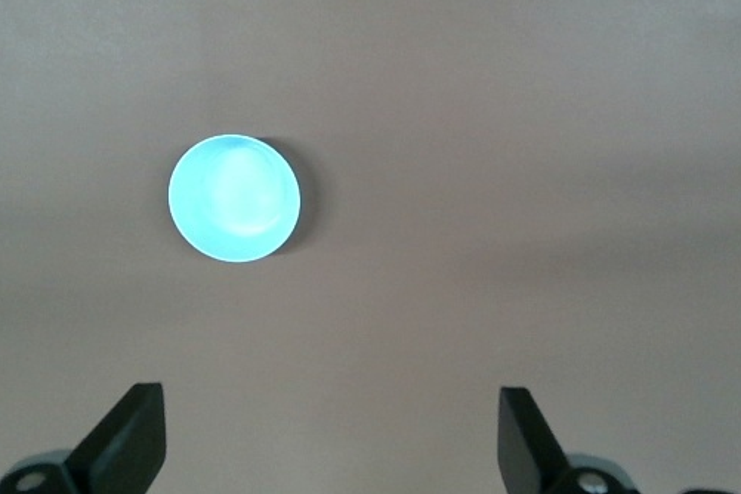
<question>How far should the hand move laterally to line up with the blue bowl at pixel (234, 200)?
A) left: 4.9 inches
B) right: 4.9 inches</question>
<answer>A</answer>
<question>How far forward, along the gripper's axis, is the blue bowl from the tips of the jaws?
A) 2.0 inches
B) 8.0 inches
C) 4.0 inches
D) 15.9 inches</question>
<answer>D</answer>
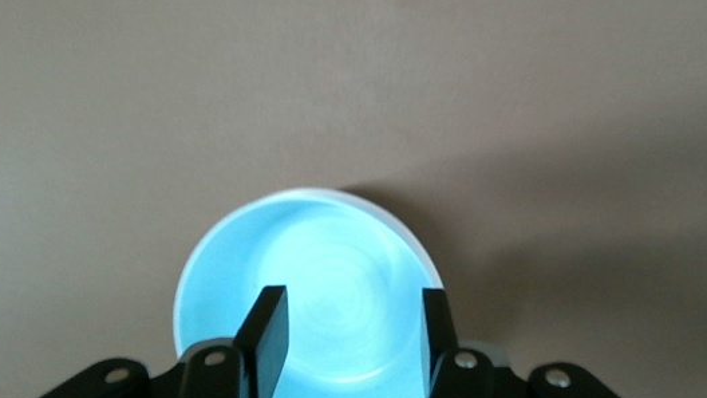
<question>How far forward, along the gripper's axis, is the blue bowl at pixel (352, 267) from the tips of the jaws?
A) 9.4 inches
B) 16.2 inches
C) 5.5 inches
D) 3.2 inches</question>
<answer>D</answer>
